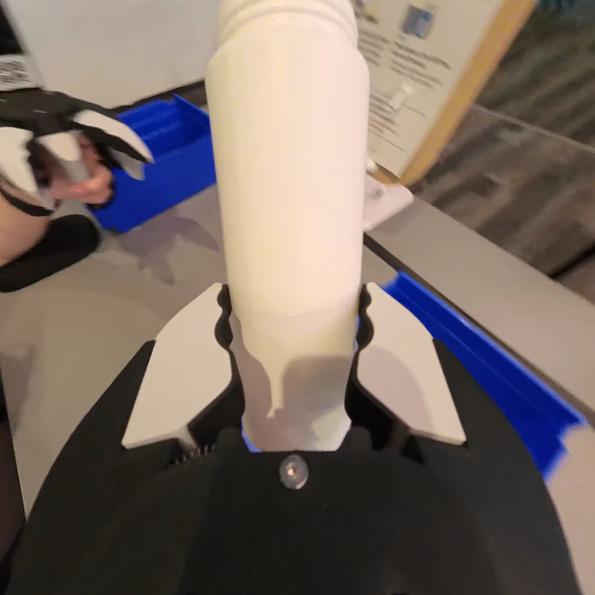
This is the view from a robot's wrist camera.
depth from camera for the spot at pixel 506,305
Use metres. 0.389
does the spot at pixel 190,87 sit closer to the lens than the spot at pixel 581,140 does No
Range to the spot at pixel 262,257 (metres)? 0.102
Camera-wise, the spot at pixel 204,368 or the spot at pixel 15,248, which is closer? spot at pixel 204,368
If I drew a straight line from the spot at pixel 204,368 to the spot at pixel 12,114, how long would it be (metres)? 0.352
